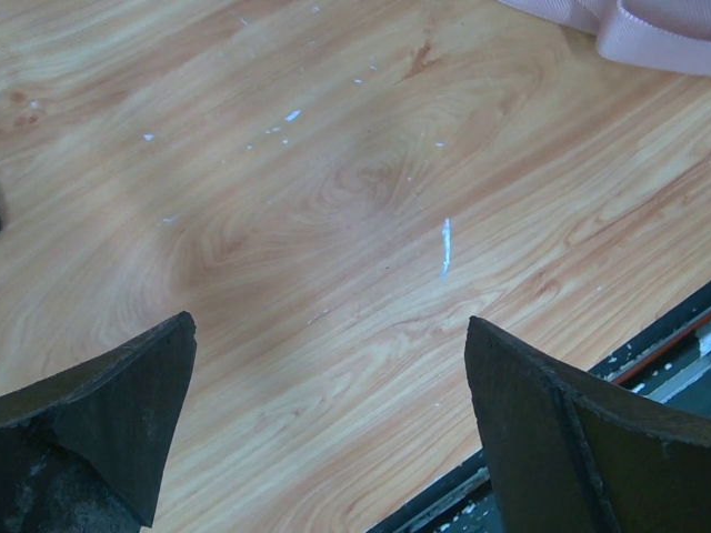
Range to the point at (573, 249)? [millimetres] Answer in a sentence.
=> Relative to the camera, the point at (573, 249) sits at a depth of 284 millimetres.
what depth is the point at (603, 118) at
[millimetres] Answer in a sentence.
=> Measured from the camera, the point at (603, 118) is 283 millimetres away.
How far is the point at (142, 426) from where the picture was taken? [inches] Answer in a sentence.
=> Measured from the camera, the point at (142, 426) is 4.2 inches away.
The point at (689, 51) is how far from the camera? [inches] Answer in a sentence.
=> Along the camera's viewing axis, the point at (689, 51) is 9.4 inches out.
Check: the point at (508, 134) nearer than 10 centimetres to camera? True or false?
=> False.
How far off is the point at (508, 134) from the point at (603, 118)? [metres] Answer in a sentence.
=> The Euclidean distance from the point at (603, 118) to the point at (508, 134) measures 0.062 metres.
